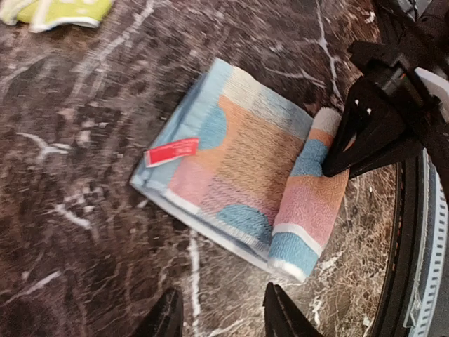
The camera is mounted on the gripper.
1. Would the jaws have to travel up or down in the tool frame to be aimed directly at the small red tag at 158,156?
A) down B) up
B)
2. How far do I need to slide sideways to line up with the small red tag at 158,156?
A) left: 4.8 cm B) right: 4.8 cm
A)
